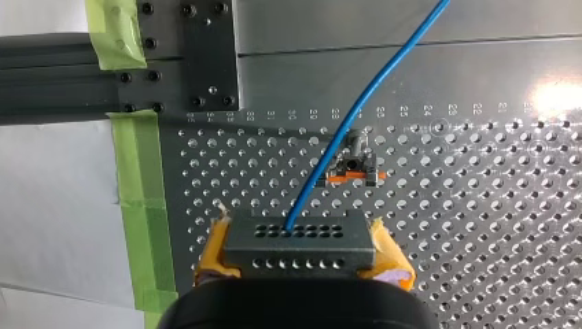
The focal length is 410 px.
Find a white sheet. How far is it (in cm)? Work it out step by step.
Location: (63, 251)
Endpoints: (57, 123), (67, 294)
Size in pixels = √((67 − 57)² + (294 − 123)²) = 171 px
True size ≈ 19.5 cm
Depth = focal length × true size ÷ size in pixels = 410 × 19.5 ÷ 171 = 46.8 cm
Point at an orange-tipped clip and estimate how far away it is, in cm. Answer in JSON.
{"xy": [352, 174], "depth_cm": 22.2}
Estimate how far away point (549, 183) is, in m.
0.356
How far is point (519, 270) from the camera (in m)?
0.376
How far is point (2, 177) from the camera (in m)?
0.458
